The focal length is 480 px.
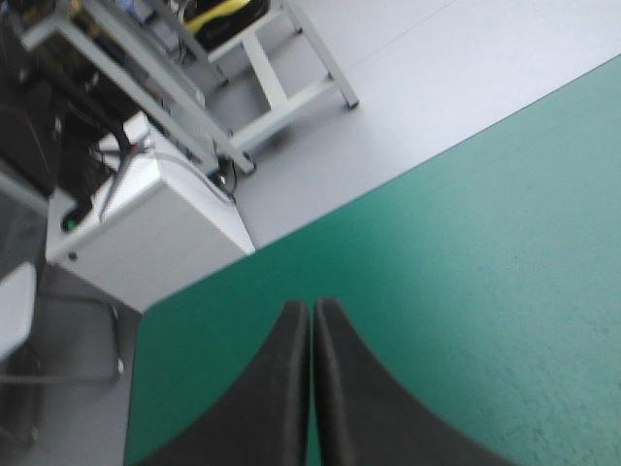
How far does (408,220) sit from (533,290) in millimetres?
156

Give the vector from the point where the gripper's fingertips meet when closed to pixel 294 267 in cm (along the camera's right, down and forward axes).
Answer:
(-1.6, 4.0, 46.8)

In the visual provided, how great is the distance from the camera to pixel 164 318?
64.2 cm

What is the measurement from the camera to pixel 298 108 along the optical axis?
1.946m

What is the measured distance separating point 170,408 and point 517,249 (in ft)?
1.345

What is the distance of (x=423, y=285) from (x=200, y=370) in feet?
0.902

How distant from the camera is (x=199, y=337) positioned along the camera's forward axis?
0.593 meters

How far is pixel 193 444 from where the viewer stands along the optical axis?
0.063 m

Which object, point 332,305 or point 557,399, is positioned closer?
point 332,305

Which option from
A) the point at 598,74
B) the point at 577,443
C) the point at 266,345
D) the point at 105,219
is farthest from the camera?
the point at 105,219

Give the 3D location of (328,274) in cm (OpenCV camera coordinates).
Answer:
(2.5, 7.6, 55.7)

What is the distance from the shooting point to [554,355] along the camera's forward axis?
15.52 inches

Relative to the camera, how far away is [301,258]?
59.1 cm

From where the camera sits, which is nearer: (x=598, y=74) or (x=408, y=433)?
(x=408, y=433)

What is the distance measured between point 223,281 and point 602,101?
0.491m

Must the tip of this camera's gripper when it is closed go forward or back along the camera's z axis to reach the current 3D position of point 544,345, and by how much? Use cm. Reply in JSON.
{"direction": "forward", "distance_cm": 28.3}

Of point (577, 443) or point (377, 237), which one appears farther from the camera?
point (377, 237)

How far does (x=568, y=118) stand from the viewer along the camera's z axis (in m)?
0.533

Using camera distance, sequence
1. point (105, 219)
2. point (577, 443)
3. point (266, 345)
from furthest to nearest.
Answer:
point (105, 219), point (577, 443), point (266, 345)

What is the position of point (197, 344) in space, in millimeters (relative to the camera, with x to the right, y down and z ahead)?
(-133, 165, 587)

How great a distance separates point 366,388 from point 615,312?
0.402m

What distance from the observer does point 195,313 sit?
2.039ft

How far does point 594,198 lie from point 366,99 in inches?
58.44

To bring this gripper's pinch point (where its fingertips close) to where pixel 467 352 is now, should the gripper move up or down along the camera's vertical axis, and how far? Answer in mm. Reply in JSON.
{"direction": "down", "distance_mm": 96}

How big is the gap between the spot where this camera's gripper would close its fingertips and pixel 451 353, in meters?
0.353

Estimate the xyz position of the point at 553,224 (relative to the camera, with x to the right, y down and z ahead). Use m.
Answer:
(0.237, 0.015, 0.465)

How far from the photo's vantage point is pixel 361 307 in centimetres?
50.9
